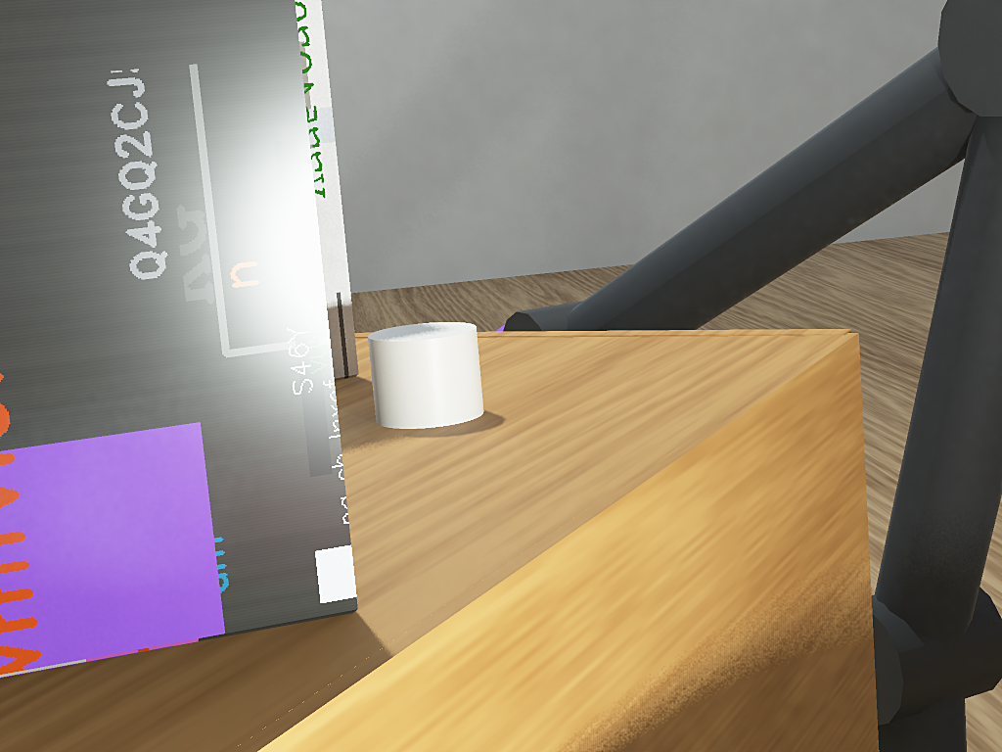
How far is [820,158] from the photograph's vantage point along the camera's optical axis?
766mm

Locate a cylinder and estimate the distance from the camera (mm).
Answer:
[426, 375], 455 mm

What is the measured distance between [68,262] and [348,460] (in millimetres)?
154

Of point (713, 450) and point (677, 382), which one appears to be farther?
point (677, 382)

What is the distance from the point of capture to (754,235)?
80.4 cm

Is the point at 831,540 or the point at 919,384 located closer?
the point at 831,540

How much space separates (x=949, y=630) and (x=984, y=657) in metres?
0.03

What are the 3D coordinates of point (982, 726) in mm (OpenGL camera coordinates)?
(285, -207, -1035)

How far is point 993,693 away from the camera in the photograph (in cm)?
108.2

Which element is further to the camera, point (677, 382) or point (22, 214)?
point (677, 382)

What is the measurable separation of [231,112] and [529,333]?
1.027 ft

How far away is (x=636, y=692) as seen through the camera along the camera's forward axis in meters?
0.38

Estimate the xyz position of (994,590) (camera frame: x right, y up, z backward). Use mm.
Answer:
(360, -157, -1274)

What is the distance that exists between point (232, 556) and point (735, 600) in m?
0.18

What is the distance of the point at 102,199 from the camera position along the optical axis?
0.28m

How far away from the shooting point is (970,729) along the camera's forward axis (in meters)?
1.03

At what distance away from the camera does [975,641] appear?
0.81 m

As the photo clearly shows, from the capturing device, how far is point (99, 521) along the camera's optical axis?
0.953 feet
